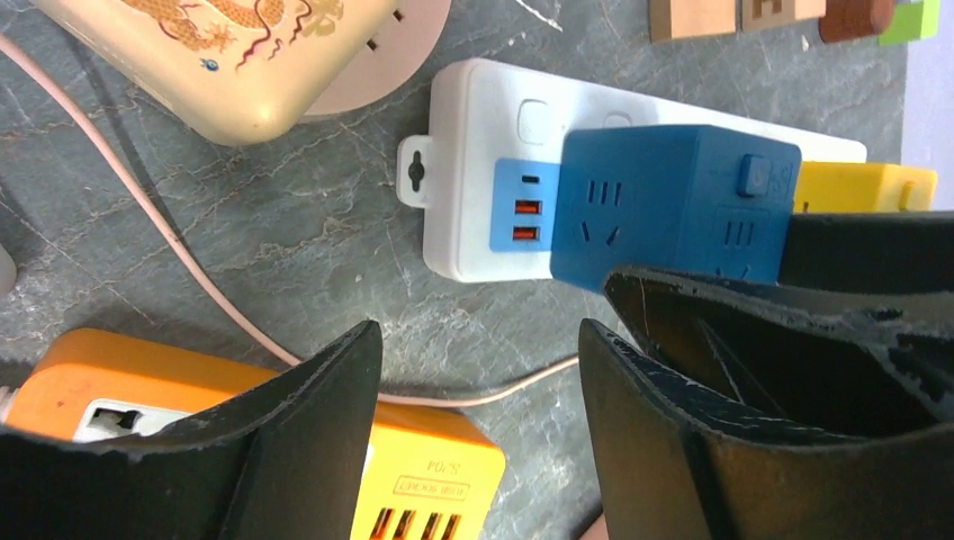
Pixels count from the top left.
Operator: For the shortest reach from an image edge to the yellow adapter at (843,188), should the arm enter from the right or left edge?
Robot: Right.
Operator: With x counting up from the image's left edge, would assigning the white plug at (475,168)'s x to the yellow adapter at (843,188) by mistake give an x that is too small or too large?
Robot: Too small.
